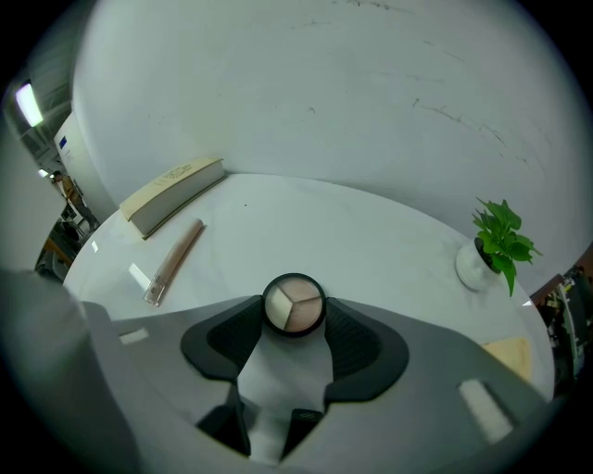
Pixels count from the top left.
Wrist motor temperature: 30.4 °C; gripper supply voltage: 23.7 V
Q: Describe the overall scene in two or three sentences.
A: A gripper with dark jaws reaches over a white table, with a round, dark-rimmed item divided into three sections between its fingers. A thick book and a slender pinkish item lie to the left, and a leafy plant in a white pot stands to the right. A pale wall rises behind the table, and a person can be seen in the background at the far left.
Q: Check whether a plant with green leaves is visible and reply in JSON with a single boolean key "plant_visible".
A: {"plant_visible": true}
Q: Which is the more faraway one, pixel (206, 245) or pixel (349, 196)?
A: Pixel (349, 196).
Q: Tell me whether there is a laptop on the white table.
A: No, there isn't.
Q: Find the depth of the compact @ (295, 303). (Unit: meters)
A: 0.098 meters.
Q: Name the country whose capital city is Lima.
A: Lima is the capital of Peru.
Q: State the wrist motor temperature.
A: 30.4 °C
